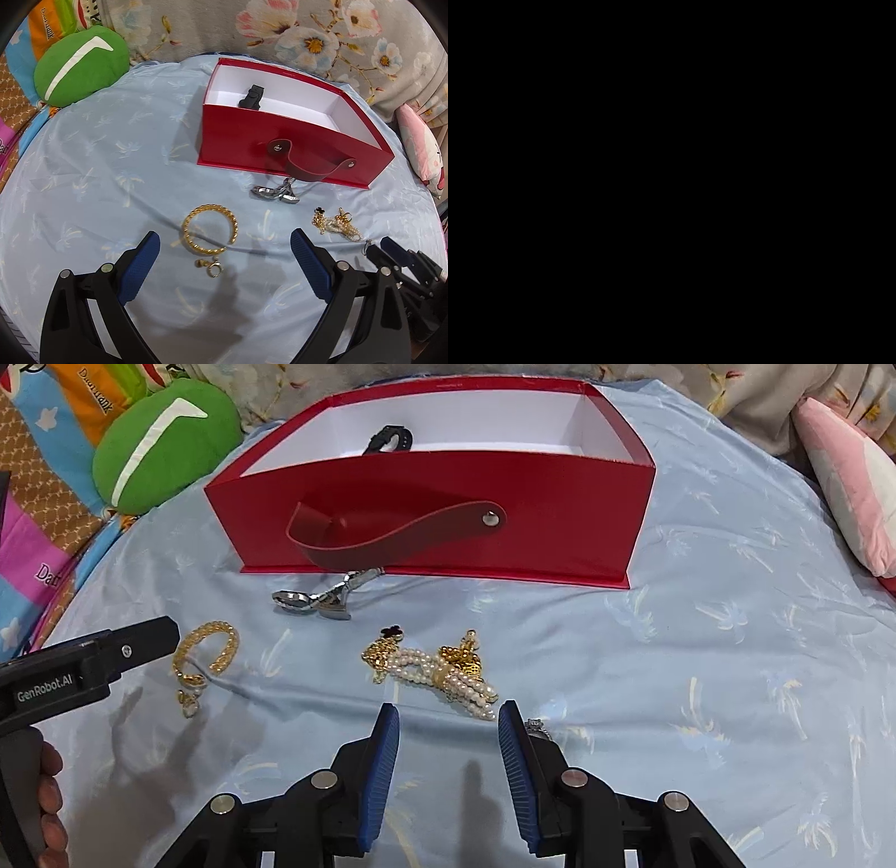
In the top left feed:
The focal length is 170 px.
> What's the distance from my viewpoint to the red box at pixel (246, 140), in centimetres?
The camera is 20.2 cm from the red box at pixel (246, 140).
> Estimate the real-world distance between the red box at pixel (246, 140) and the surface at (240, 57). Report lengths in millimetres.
About 403 mm apart.
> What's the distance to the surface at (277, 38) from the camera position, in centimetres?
It's 38.1 cm away.
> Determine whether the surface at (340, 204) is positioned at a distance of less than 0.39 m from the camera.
yes
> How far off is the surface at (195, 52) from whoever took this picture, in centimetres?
It's about 45.1 cm away.
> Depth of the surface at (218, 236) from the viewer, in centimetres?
I'd say 17.8 cm.
